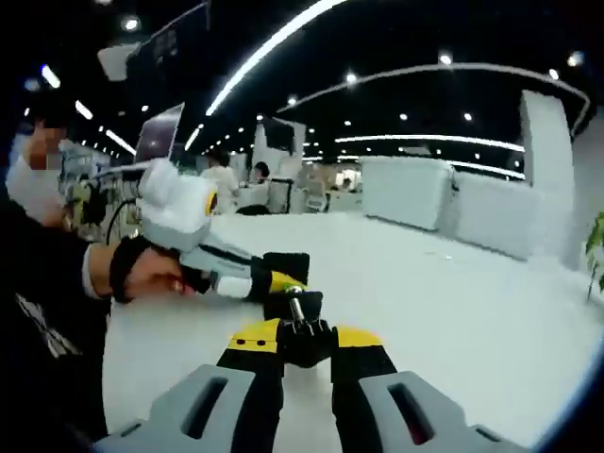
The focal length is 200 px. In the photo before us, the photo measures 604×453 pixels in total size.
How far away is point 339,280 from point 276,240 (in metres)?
0.201

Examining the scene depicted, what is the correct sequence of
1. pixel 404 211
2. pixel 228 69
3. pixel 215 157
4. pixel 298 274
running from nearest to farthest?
pixel 298 274 → pixel 404 211 → pixel 215 157 → pixel 228 69

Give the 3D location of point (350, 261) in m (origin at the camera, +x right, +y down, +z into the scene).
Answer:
(0.070, 0.061, 0.339)

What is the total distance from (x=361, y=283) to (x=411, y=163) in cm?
62.1

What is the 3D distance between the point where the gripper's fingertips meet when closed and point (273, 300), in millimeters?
51

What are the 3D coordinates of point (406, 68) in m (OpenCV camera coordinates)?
(1.379, -2.291, 1.928)

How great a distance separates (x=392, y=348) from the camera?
13.9cm

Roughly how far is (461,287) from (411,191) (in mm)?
549

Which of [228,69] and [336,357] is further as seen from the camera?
[228,69]

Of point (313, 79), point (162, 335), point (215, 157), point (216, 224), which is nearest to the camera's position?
point (162, 335)

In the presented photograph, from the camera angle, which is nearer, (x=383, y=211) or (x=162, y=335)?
(x=162, y=335)

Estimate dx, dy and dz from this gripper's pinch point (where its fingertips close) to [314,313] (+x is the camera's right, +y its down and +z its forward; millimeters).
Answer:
(-8, 19, 31)

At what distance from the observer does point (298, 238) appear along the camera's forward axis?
0.456m

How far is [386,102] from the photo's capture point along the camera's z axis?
3.401 meters

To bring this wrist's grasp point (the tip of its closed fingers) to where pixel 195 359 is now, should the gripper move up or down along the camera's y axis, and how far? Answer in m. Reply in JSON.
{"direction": "down", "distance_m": 0.041}

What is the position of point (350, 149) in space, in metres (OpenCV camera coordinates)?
(1.089, -2.114, 5.064)

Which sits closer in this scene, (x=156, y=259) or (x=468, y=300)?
(x=156, y=259)

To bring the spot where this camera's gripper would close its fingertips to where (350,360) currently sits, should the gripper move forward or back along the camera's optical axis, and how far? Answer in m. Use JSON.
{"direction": "back", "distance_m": 0.058}

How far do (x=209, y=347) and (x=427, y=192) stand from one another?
78.9 cm

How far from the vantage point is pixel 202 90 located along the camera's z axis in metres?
2.815

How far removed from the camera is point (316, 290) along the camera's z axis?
0.235 meters

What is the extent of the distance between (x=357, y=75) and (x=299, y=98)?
1.546 m

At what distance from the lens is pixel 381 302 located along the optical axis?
21.5 centimetres

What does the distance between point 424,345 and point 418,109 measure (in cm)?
462.2

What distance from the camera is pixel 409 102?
3.134 meters

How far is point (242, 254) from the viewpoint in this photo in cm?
20.7

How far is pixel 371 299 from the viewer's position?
8.68 inches
